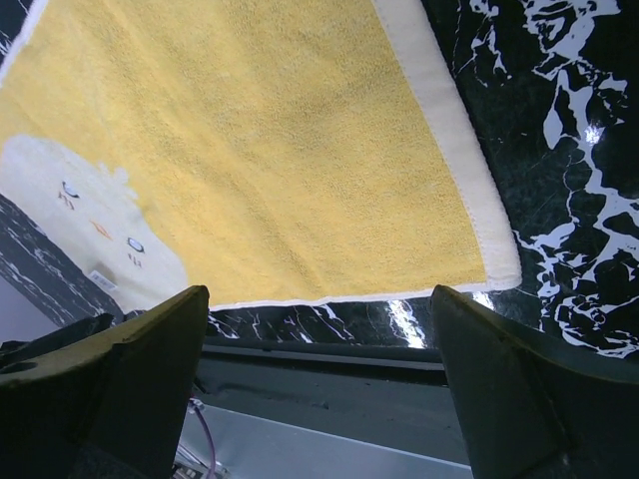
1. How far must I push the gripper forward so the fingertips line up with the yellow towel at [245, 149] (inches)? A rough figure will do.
4 inches
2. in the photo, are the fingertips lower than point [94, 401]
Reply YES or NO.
NO
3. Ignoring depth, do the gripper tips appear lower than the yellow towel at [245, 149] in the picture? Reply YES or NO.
YES
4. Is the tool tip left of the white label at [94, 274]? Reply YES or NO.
NO
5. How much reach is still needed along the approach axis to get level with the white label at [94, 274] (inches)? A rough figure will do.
7 inches
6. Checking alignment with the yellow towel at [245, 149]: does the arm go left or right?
Left
